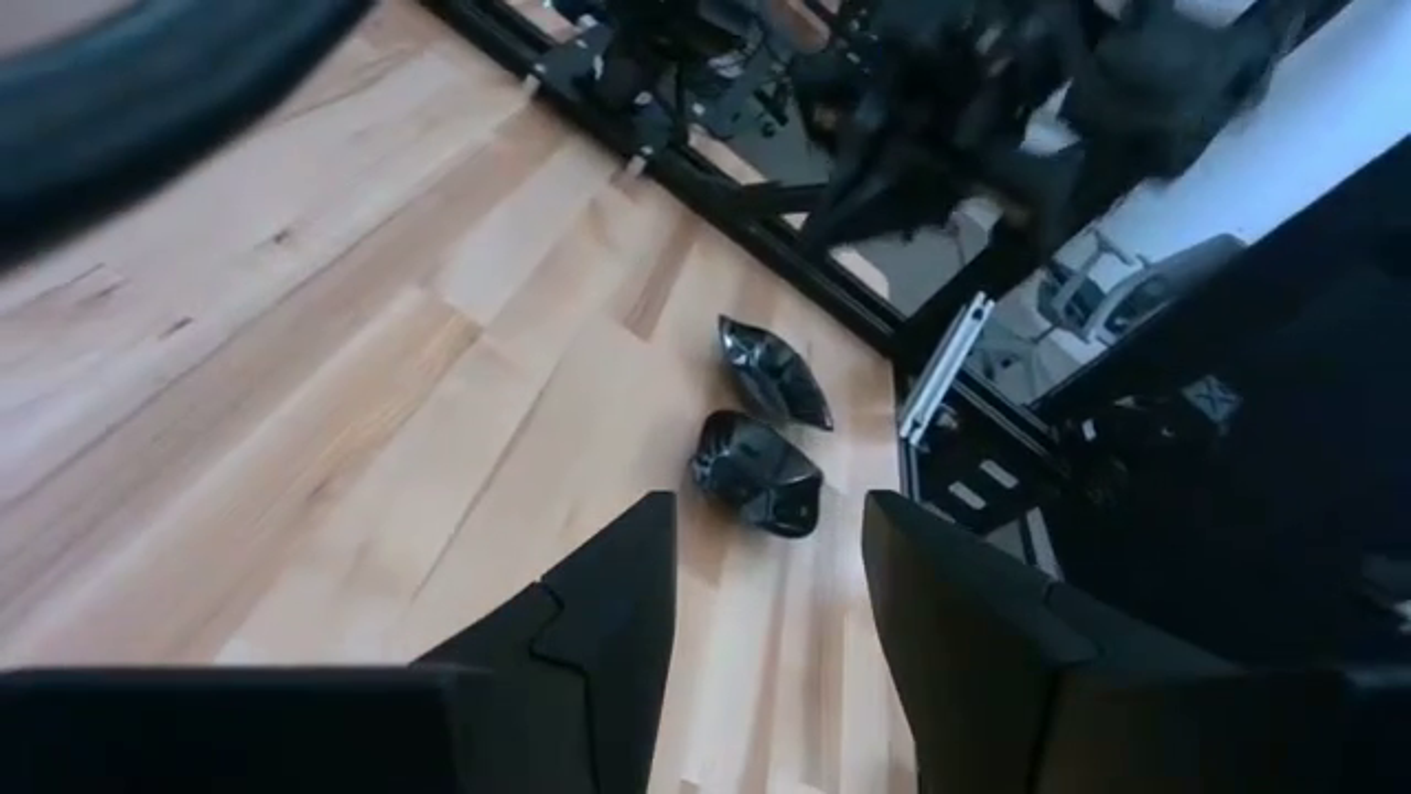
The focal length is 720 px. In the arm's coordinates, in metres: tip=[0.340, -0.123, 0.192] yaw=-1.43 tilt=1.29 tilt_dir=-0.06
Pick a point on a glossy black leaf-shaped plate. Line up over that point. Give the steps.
Glossy black leaf-shaped plate: at (781, 393)
Going straight down, the gripper lands: below the image
Offset right in the image ≈ 0.159 m
Offset up in the image ≈ 0.316 m
Image right, in the arm's axes = (cos(yaw), sin(yaw)) = (cos(-1.43), sin(-1.43)) = (0.140, -0.990)
Image up, in the arm's axes = (-sin(yaw), cos(yaw)) = (0.990, 0.140)
Move = offset right × image right + offset up × image up = 0.159 × (0.140, -0.990) + 0.316 × (0.990, 0.140) = (0.335, -0.113) m
Goal = tip + move = (0.340, -0.123) + (0.335, -0.113) = (0.675, -0.236) m
Distance to move = √(0.335² + (-0.113)²) = 0.354 m
Lined up already (within 0.02 m)? 0.354 ≥ 0.02, so no
